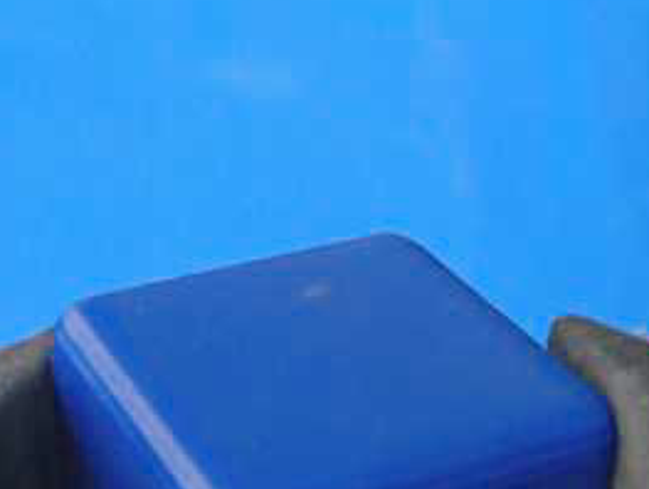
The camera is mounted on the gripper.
1. the surface at column 334, row 445 or the surface at column 361, row 119 nearer to camera
The surface at column 334, row 445
2. nearer the camera? the surface at column 359, row 302 or the surface at column 610, row 38
The surface at column 359, row 302
3. What's the camera depth reading for the surface at column 23, row 418, in inches? Round it. Spell it out.
Five inches
4. Which is closest to the camera between the surface at column 472, row 188 and the surface at column 218, row 435?
The surface at column 218, row 435
5. dist the surface at column 359, row 302 to the surface at column 334, row 445, in inches? Round it. Spell it out.
One inch
6. The surface at column 23, row 418 and the surface at column 361, row 119: distance, in inches? Round it. Spell it out.
Fourteen inches
